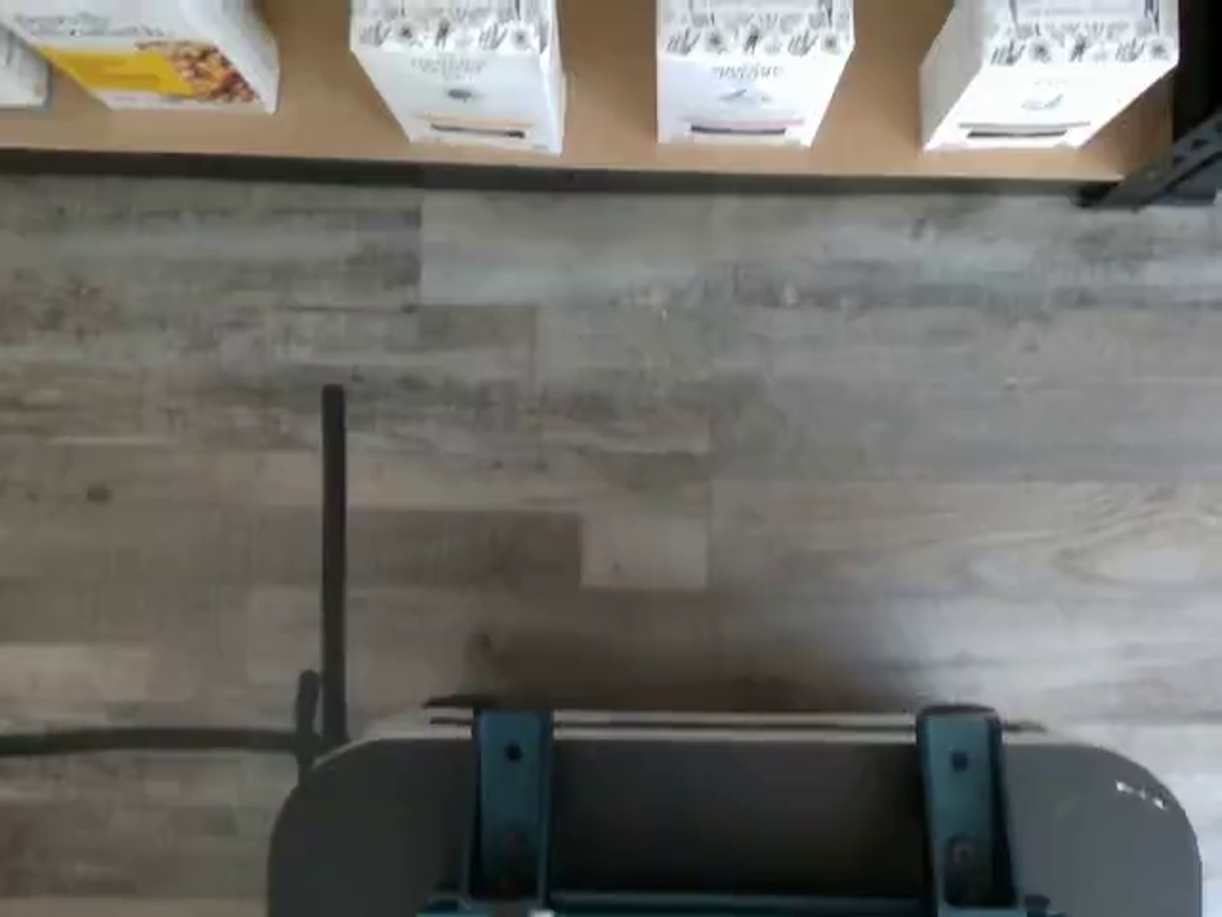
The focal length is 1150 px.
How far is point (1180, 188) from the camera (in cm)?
90.8
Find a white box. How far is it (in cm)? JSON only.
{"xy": [1028, 75], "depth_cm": 73.6}
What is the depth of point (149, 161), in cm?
94.6
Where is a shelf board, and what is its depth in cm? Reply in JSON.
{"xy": [333, 115], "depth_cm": 90.1}
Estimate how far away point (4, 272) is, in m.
0.98
